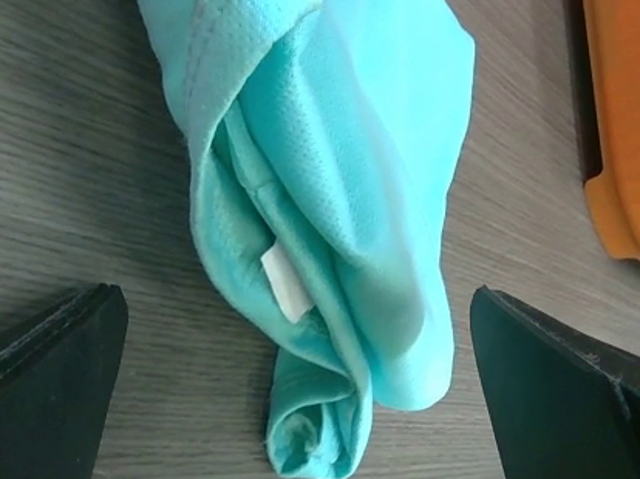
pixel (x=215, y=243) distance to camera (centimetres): 13.1
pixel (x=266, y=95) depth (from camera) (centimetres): 11.7
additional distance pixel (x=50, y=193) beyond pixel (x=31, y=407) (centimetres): 4.7
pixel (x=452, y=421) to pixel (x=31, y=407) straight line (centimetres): 19.7
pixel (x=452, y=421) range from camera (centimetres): 25.9
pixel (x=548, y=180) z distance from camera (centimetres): 39.3
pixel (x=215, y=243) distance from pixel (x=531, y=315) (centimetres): 6.7
